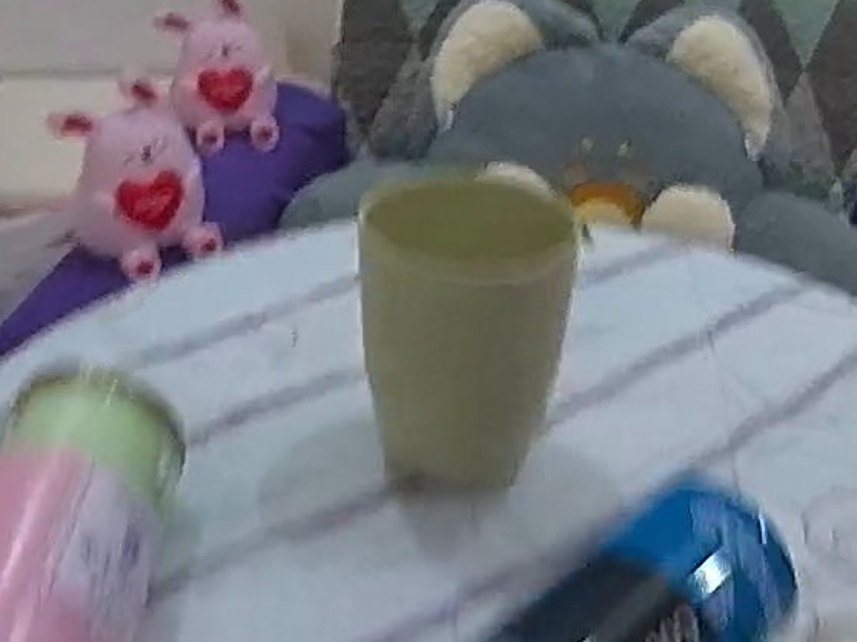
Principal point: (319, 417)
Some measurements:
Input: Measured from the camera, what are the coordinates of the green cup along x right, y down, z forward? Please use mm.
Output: [55, -15, 325]
